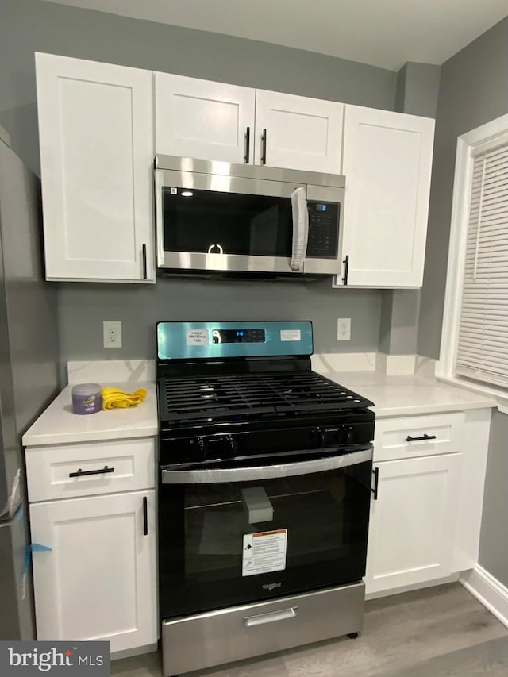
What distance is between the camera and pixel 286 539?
1.40m

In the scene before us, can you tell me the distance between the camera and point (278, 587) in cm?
140

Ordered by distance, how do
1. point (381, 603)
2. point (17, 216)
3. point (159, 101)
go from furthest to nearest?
point (381, 603)
point (159, 101)
point (17, 216)

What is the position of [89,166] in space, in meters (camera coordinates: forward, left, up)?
(1.42, 0.62, 0.65)

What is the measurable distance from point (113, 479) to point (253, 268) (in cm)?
95

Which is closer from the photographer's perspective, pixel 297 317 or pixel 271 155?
pixel 271 155

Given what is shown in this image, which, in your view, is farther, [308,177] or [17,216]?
[308,177]

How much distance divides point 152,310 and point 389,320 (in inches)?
50.6

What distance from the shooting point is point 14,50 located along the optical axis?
157 cm

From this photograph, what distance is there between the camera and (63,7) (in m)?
1.60

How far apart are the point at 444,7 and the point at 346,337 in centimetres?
152

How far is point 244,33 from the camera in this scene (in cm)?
177

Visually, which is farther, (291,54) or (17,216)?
(291,54)

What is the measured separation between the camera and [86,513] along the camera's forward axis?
49.7 inches

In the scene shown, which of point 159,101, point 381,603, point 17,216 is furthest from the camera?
point 381,603

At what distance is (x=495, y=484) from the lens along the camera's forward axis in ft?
5.64

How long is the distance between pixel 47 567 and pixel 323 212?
1668 millimetres

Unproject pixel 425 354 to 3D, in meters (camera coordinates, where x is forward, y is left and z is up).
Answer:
(2.12, -0.96, -0.09)

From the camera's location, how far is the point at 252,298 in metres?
1.96

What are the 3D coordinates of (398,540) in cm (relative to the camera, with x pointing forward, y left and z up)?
(164, -63, -88)

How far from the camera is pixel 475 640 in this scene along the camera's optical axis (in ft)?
5.12

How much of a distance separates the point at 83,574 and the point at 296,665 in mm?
879

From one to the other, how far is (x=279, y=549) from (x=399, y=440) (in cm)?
65
